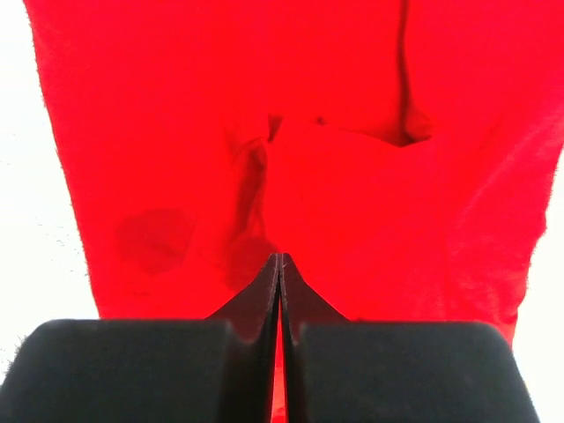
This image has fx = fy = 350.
(1) What's the camera depth reading for the point at [455, 189]? In cm, please. No need to be exact. Just the number.
Solution: 18
(2) How much distance separates the camera from the point at [119, 70]? In cm, please. No need to be exact. Just the number.
Solution: 13
(3) What's the spatial distance between the point at [119, 70] and the point at [549, 361]? In cm, please. No need to be exact. Just the number.
Solution: 36
(4) At what distance from the camera does the point at [285, 139] appear? In cm, please. No need to be exact. Just the number.
Solution: 15
(5) What's the 3D distance the point at [57, 30] to the point at [455, 189]? In cm, please. No need to be exact. Just the number.
Solution: 19
